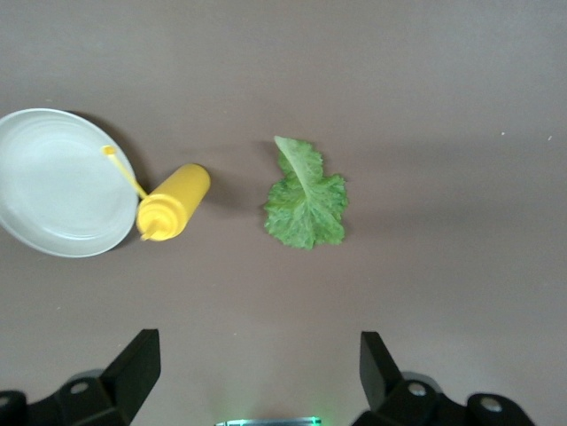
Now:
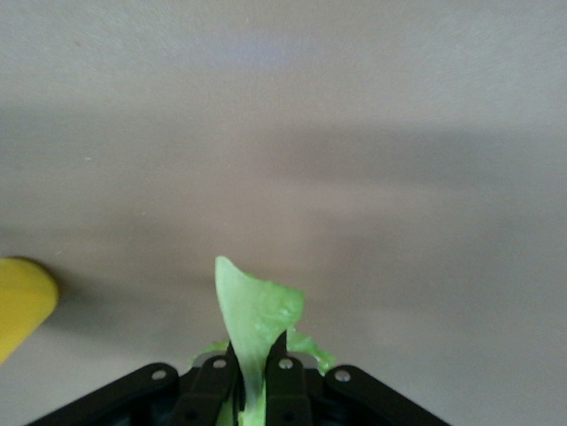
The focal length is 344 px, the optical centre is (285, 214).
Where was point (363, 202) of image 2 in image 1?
[349, 118]
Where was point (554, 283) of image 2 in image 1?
[449, 151]
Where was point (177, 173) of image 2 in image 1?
[265, 114]
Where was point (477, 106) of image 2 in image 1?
[394, 68]
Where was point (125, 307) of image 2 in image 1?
[243, 183]
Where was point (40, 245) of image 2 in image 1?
[206, 154]
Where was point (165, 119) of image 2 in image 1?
[259, 90]
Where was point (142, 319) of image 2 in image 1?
[251, 188]
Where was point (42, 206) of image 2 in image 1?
[208, 135]
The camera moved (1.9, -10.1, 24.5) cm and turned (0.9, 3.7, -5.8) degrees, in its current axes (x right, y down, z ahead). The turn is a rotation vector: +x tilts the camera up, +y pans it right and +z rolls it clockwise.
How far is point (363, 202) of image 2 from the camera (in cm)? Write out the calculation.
Same point in image 1: (349, 118)
Lens distortion: small
Corrected for the turn = (349, 118) rotated by (-0.9, -3.7, 5.8) degrees = (335, 131)
Shift in y = 131 - 202 = -71 px
Pixels from centre = 131 - 214 = -83 px
Depth = (focal length * move down - pixels from centre * move ahead) / shift = (344 * (-10.1) - (-83) * 24.5) / (-71) = (-3474.4 - (-2033.5)) / (-71) = -1440.9 / (-71) = 20.3 cm
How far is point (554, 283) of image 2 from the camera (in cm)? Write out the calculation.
Same point in image 1: (449, 151)
Lens distortion: small
Corrected for the turn = (449, 151) rotated by (-0.9, -3.7, 5.8) degrees = (427, 174)
Shift in x = 427 - 554 = -127 px
Pixels from centre = 427 - 285 = 142 px
Depth = (focal length * move right - pixels from centre * move ahead) / shift = (344 * 1.9 - 142 * 24.5) / (-127) = (653.6 - 3479) / (-127) = -2825.4 / (-127) = 22.2 cm
